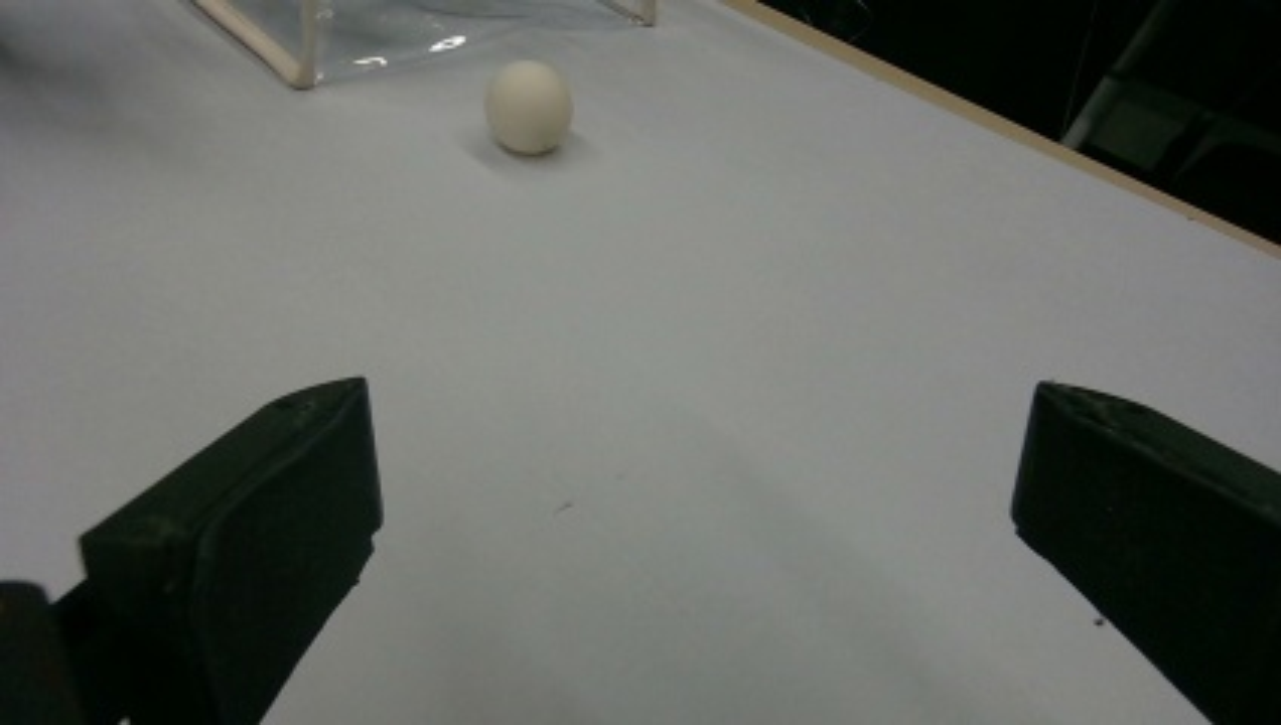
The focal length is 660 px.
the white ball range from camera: 28.4 cm
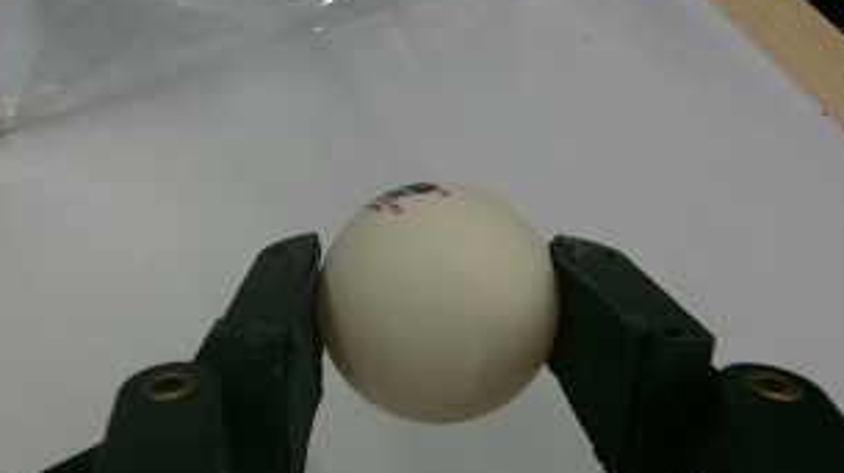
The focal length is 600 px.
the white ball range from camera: 7.2 cm
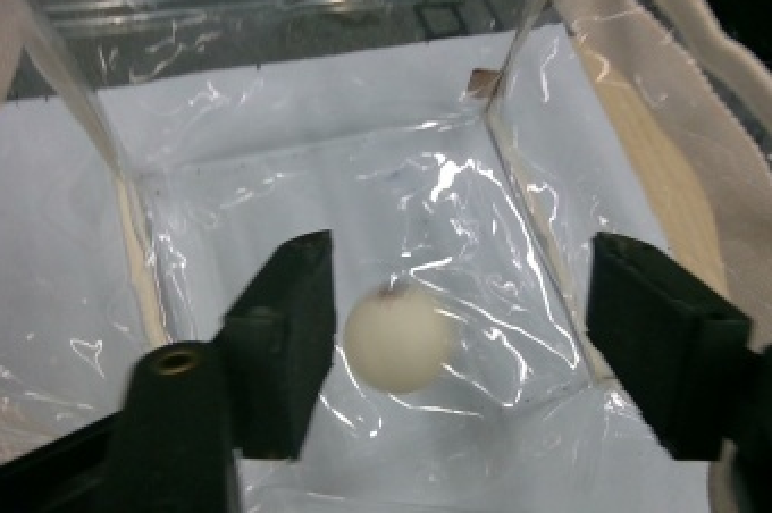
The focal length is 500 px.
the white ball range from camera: 28.7 cm
